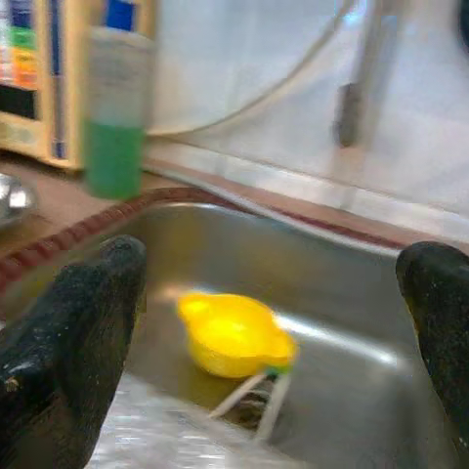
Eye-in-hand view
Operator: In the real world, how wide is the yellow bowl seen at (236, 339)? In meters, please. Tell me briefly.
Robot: The span of the yellow bowl seen at (236, 339) from edge to edge is 0.110 m.
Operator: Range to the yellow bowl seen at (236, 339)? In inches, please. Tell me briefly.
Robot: The range from the camera to the yellow bowl seen at (236, 339) is 17.5 in.
